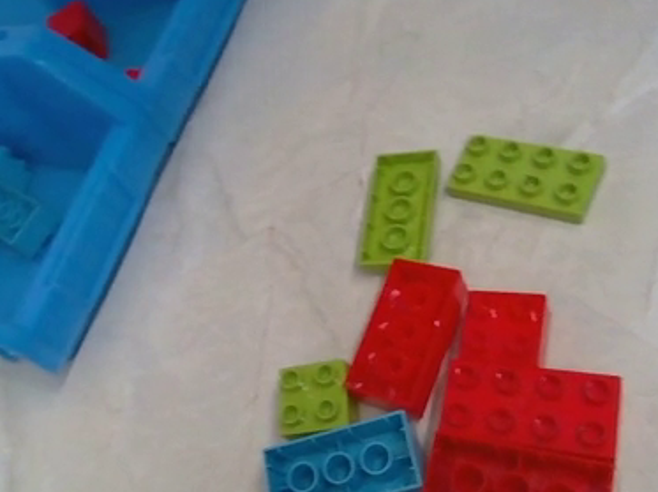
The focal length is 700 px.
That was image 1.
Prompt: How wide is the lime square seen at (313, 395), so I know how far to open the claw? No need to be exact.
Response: roughly 3 cm

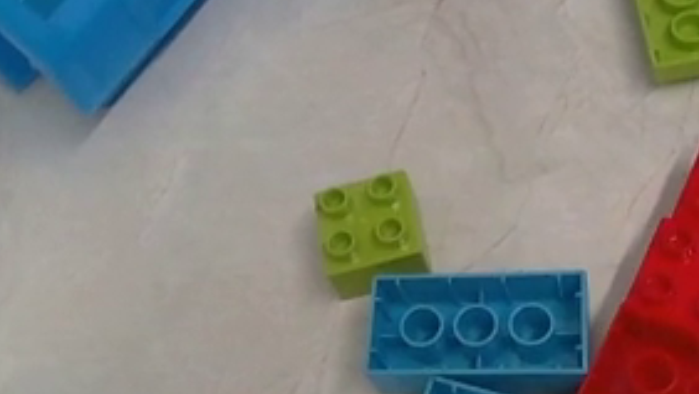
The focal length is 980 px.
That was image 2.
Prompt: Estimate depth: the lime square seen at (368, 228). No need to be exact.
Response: roughly 31 cm

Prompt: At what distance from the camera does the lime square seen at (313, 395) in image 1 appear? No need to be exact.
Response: roughly 30 cm

